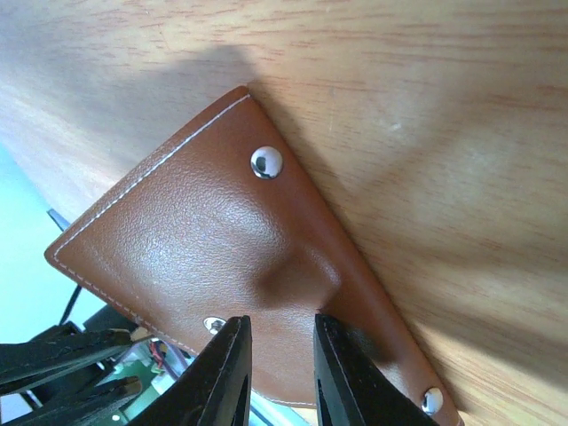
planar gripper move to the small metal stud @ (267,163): Left: 3 mm, up: 49 mm
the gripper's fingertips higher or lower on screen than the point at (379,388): Higher
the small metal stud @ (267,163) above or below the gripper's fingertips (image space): Above
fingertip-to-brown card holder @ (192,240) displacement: Left: 24 mm, up: 26 mm, forward: 6 mm
